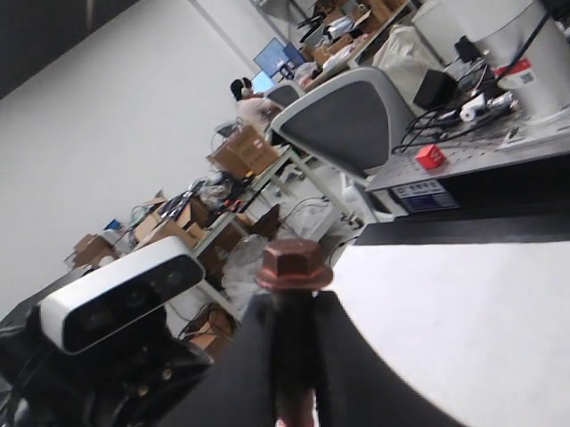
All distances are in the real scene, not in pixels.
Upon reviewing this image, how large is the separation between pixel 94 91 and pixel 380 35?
2.27 meters

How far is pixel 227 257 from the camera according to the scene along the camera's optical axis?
271.6 cm

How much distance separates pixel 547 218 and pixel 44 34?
3717mm

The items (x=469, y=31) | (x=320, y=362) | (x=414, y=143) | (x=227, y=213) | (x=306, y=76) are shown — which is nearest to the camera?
(x=320, y=362)

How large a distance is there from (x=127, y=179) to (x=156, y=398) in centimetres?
355.7

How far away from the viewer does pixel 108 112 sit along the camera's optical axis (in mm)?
3555

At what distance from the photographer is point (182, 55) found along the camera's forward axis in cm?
373.5

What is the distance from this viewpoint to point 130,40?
3626 mm

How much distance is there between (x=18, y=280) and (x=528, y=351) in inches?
145.34

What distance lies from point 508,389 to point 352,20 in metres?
3.05

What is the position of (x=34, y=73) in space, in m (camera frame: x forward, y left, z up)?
(3.455, 1.998, 0.953)

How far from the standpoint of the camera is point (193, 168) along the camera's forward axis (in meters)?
3.71

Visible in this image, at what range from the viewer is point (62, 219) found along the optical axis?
3420mm

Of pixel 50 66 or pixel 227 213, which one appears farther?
pixel 50 66

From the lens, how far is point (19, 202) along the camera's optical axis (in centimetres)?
333.5

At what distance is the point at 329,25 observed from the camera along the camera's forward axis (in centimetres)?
315.7

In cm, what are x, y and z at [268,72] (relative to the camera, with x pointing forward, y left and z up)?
(375.9, 17.7, 105.3)

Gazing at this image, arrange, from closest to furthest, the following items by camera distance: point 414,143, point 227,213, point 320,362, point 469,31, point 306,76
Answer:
point 320,362, point 469,31, point 414,143, point 227,213, point 306,76

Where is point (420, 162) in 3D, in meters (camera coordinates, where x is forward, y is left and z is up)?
(0.764, -0.230, 0.057)

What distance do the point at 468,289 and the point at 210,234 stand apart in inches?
73.38

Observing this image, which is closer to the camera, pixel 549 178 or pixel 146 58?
pixel 549 178

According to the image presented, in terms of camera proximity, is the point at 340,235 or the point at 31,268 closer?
the point at 340,235

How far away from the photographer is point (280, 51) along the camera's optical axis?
12.293ft
